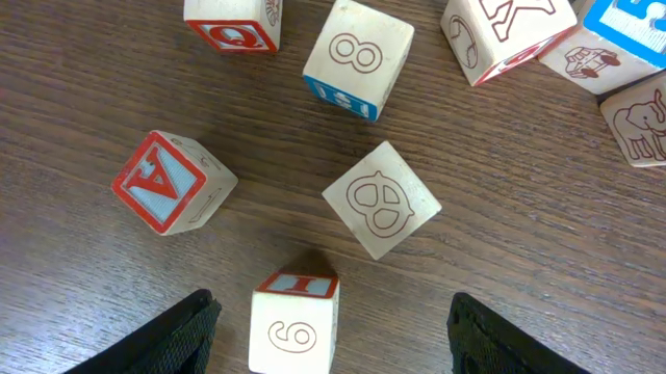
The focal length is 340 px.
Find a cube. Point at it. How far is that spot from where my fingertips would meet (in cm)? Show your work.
Where the fingertips would meet: pixel (329, 309), depth: about 9.5 cm
Cube: pixel (357, 58), depth: about 12.1 cm
Ahead = object depth - fingertip depth = 12.1 - 9.5 = 2.6 cm
Right of the fingertips: about 1.0 cm
Down from the fingertips: about -8.1 cm
Total distance = sqrt(ahead^2 + right^2 + down^2) = sqrt(2.6^2 + 1.0^2 + (-8.1)^2) = 8.6 cm
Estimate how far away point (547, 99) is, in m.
0.142
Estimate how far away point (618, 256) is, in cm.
13.9
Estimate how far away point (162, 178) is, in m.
0.128
